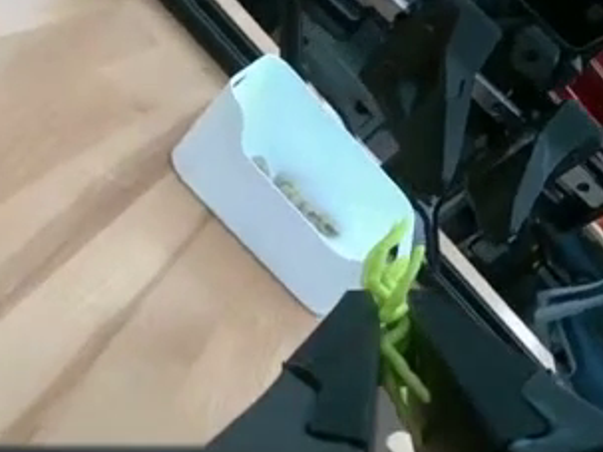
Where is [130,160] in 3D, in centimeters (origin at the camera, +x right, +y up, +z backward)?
(-12.1, 4.7, -46.1)

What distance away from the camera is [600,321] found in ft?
8.57

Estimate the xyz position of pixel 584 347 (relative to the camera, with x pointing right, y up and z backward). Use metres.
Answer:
(1.108, -0.474, -2.516)

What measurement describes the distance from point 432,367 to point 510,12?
23.5cm

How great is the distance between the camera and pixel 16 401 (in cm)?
30.2

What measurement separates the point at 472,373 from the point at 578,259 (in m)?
3.20

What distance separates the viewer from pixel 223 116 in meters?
0.46

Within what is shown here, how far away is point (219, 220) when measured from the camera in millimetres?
501

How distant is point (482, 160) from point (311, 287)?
0.25 meters

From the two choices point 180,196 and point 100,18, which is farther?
point 100,18

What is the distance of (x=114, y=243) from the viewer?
0.40 metres

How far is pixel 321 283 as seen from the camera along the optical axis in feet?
1.63

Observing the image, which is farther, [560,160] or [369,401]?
[560,160]

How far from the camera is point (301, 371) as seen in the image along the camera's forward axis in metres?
0.08

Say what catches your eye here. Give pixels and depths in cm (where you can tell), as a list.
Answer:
- lime-green trinket (391,293)
- white tray (275,144): 59.2 cm

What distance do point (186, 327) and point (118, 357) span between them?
0.06 m

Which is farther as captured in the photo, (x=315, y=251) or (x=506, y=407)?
(x=315, y=251)

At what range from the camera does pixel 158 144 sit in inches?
19.64
